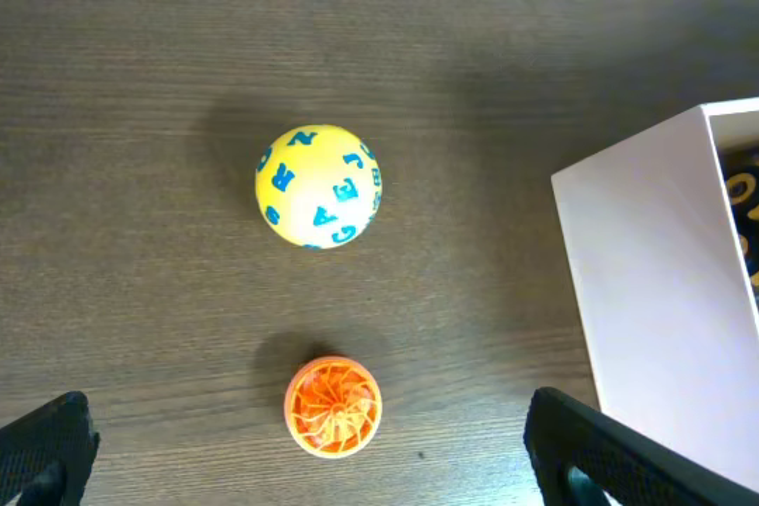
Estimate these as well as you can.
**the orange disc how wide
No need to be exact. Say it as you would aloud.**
five centimetres

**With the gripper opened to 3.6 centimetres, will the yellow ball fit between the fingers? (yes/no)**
no

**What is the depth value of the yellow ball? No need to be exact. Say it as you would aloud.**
twenty-two centimetres

